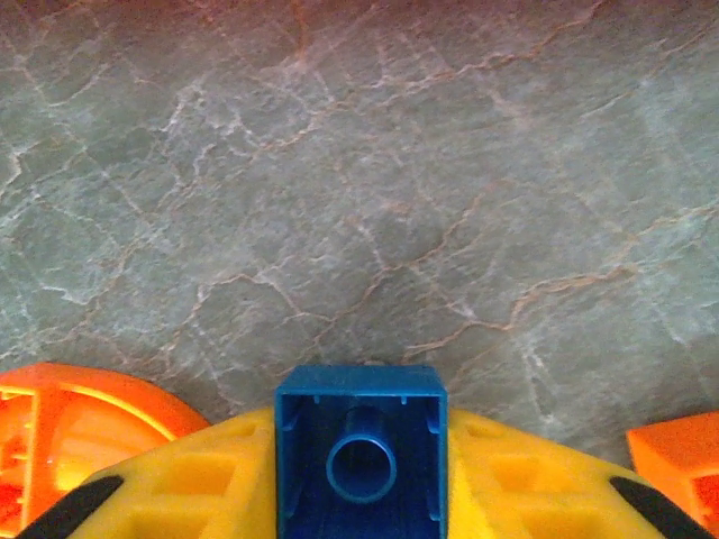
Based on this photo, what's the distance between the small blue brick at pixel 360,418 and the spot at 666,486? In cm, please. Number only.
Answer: 6.2
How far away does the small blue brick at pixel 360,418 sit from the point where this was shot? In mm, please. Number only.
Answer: 85
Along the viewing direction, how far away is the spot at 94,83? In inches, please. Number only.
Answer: 4.3
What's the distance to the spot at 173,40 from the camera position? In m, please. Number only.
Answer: 0.106
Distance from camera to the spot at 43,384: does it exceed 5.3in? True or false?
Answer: false
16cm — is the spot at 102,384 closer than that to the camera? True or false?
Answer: true
